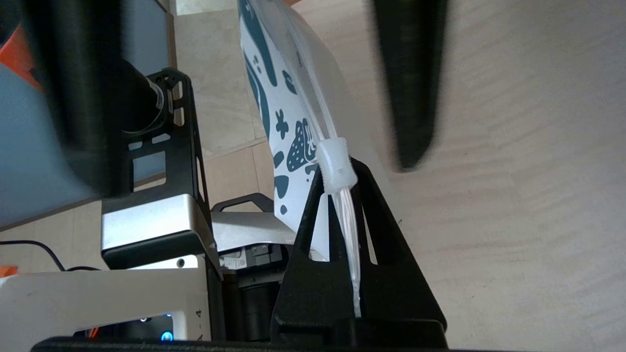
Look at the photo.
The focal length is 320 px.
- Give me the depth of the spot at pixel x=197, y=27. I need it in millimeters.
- 1486 mm
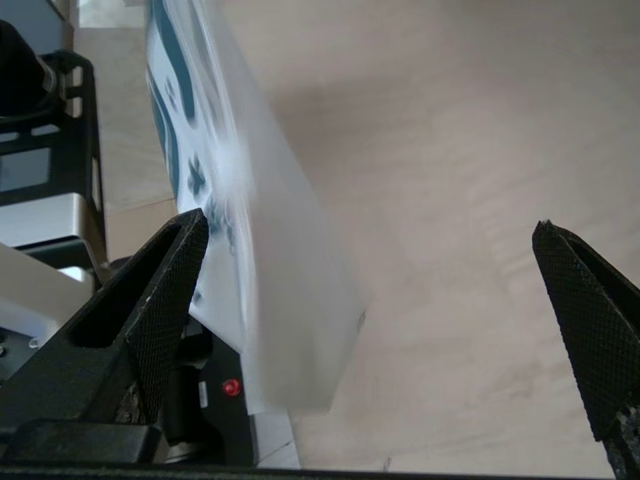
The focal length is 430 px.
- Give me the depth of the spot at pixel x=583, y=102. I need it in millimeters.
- 267 mm
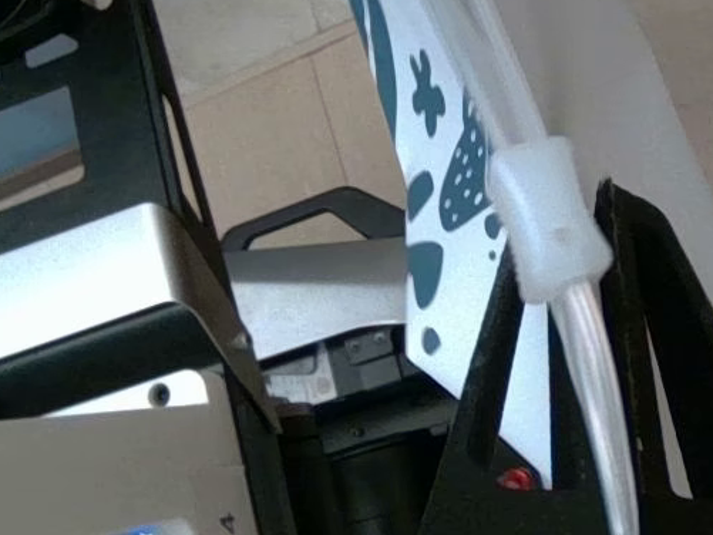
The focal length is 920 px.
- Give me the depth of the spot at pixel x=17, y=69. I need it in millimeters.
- 525 mm
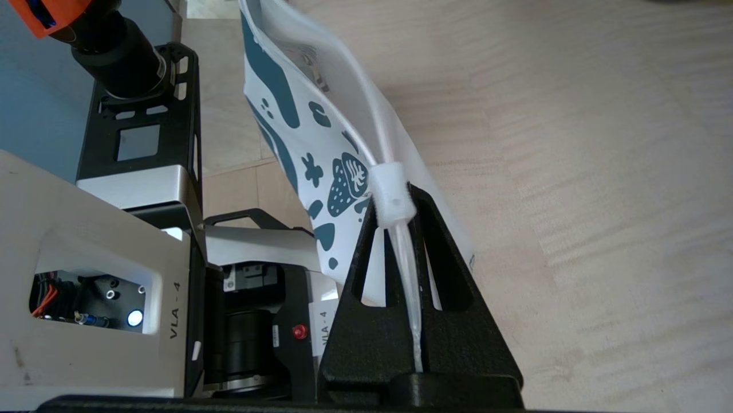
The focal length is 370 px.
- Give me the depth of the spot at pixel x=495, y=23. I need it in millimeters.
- 305 mm
